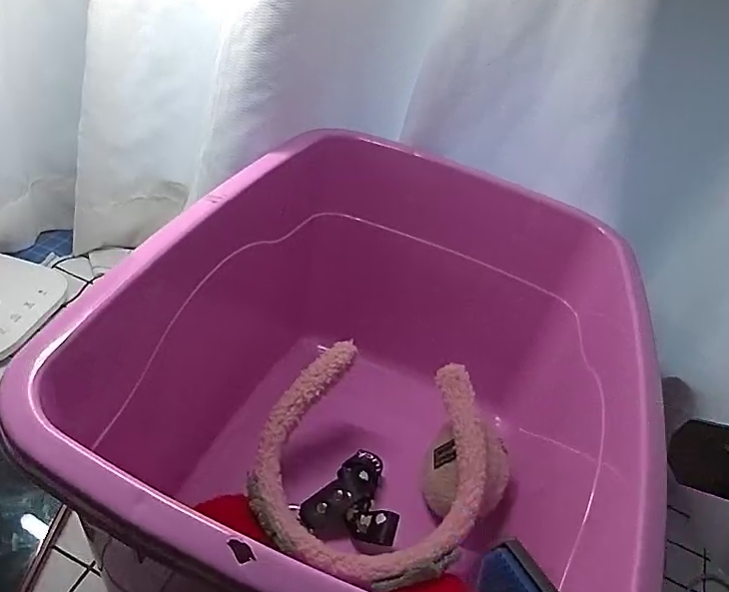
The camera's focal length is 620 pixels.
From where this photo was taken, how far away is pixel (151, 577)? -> 22.0 cm
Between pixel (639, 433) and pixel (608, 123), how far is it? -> 23.0 cm
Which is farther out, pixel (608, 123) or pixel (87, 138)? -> pixel (87, 138)
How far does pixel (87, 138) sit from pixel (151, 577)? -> 39.8 cm
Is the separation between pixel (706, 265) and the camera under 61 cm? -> yes
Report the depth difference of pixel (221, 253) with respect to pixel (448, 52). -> -7.1 cm
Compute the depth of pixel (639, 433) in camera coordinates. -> 25.2 cm
